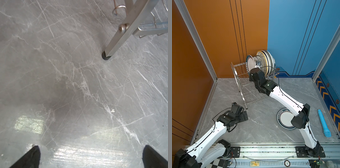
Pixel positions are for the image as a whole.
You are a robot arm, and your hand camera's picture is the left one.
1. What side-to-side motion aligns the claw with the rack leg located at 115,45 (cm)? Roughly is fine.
3 cm right, more or less.
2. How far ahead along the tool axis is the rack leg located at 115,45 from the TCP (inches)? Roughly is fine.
4 in forward.
